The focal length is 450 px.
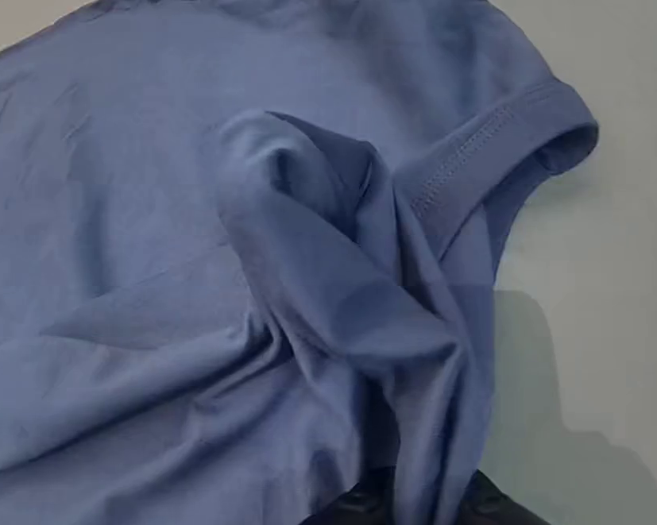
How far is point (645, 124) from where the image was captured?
142 mm

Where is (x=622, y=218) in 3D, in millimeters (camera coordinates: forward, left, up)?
(128, -97, 16)

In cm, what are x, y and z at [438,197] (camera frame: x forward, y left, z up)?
(12.8, -3.2, 1.9)

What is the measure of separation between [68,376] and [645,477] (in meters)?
0.204

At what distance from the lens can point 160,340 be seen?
0.156m

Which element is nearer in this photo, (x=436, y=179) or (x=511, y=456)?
(x=511, y=456)

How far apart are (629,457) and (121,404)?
0.165 m

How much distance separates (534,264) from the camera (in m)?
0.129

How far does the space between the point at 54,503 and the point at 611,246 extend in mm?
229

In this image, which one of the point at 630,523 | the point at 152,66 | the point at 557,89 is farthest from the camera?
the point at 152,66

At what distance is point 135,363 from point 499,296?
0.126 meters

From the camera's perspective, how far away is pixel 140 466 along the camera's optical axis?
0.473 ft

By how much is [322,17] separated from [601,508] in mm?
221

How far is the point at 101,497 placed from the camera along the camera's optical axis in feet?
0.467

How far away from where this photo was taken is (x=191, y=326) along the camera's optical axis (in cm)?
15.4

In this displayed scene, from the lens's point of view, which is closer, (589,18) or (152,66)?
(589,18)

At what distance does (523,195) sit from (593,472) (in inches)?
3.51

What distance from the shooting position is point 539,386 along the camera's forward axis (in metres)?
0.113

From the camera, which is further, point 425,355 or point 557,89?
point 557,89

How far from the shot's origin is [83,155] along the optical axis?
0.212 meters

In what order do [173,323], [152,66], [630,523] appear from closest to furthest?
[630,523] → [173,323] → [152,66]

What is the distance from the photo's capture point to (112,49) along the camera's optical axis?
24.1cm

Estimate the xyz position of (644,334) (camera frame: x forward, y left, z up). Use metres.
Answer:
(0.111, -0.093, -0.021)
